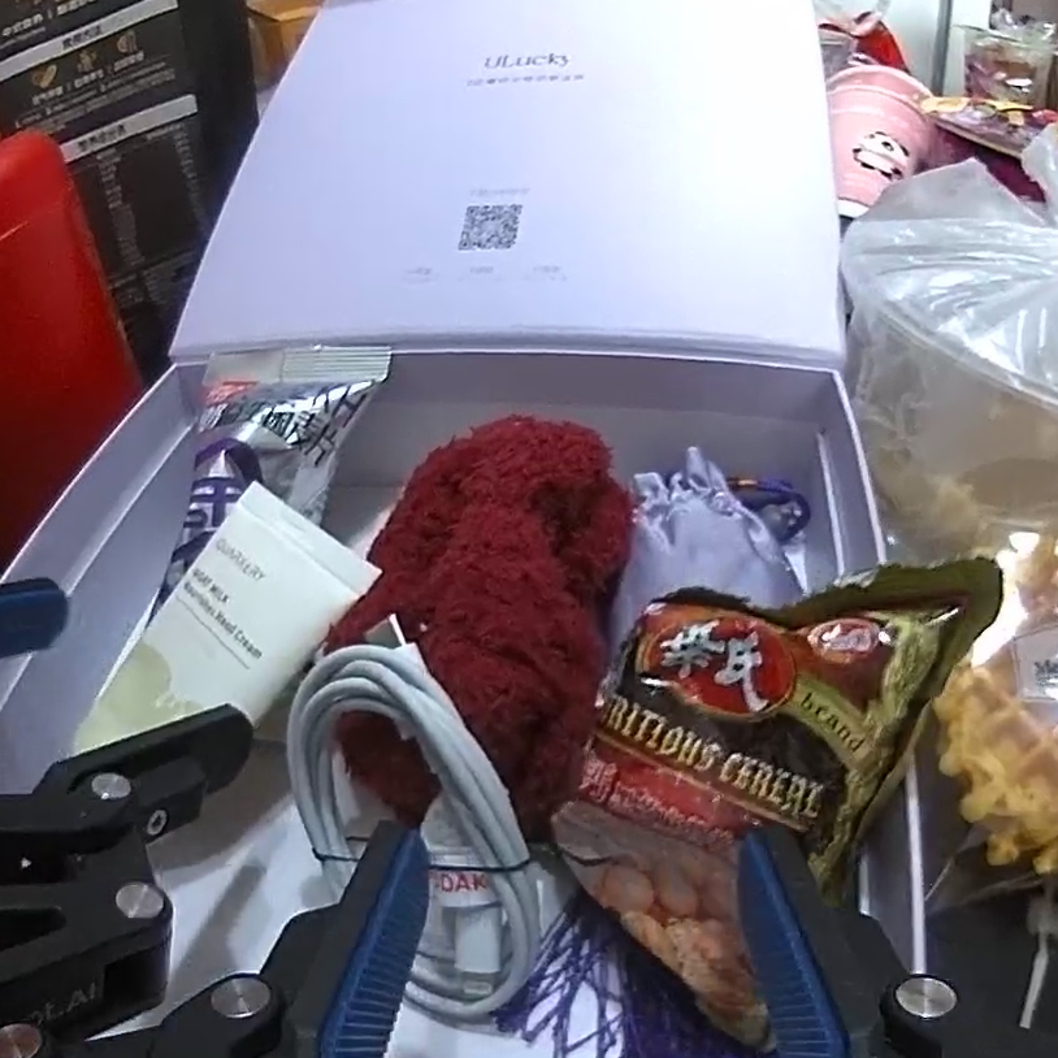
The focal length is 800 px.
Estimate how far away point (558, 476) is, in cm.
17.5
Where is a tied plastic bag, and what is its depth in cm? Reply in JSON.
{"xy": [1050, 365], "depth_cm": 16.3}
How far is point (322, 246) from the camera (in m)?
0.24
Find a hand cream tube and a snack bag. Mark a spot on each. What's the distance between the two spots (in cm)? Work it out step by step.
Hand cream tube: pixel (263, 594), depth ≈ 18.0 cm
Snack bag: pixel (740, 718), depth ≈ 13.1 cm
Difference across the image ≈ 10.5 cm
Depth difference = 18.0 − 13.1 = 4.9 cm
Straight-line distance = √(difference across the image² + depth difference²) = √(10.5² + 4.9²) = 11.6 cm
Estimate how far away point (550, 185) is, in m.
0.23
